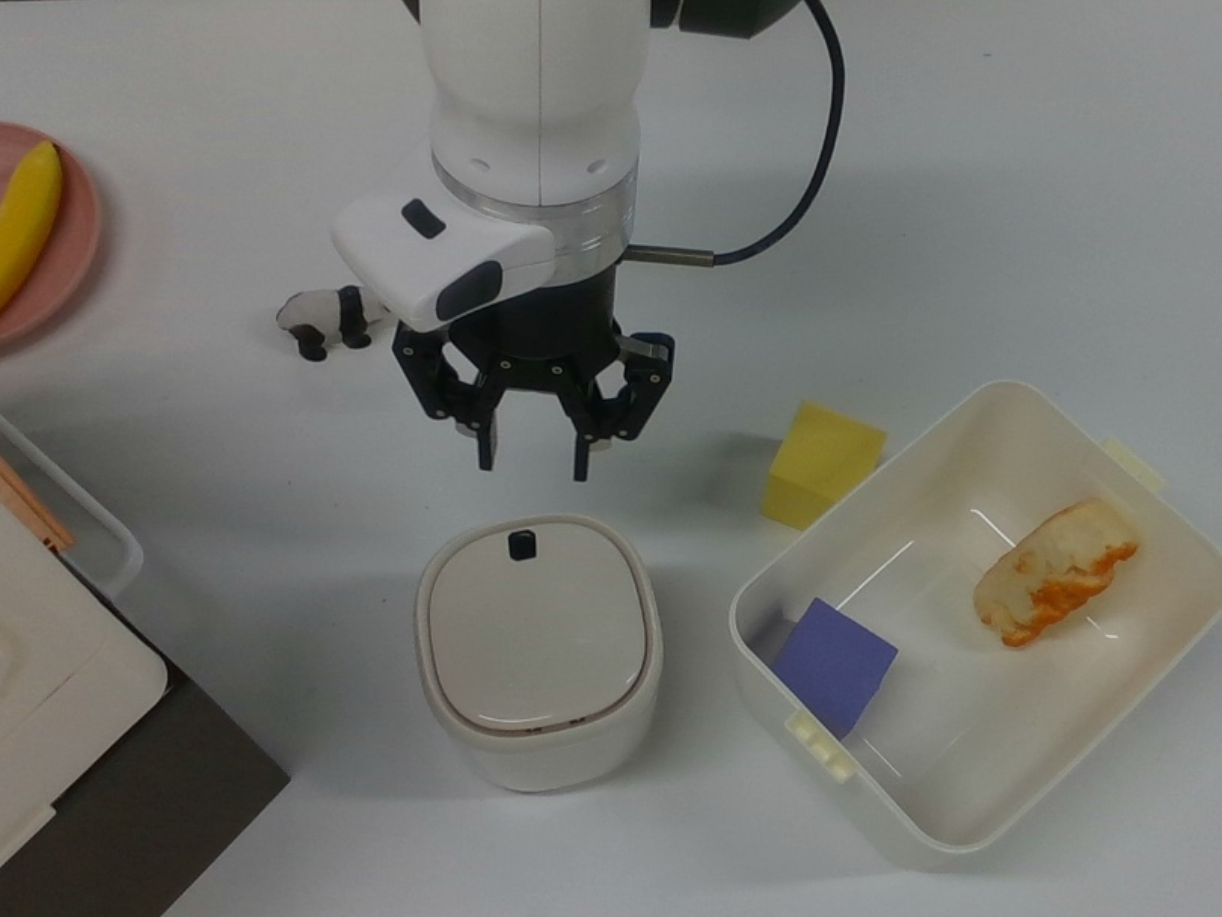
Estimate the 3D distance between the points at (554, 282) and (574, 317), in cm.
3.5
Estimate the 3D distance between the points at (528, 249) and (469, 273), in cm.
2.6
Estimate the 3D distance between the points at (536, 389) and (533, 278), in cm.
12.4
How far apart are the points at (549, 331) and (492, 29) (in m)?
0.163
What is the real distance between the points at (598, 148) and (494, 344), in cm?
12.5
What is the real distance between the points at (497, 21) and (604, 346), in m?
0.207
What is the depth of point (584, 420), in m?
0.699
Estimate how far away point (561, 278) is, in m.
0.575
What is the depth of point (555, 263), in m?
0.566
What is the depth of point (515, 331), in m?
0.610
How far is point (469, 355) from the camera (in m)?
0.665
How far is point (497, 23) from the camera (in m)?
0.472
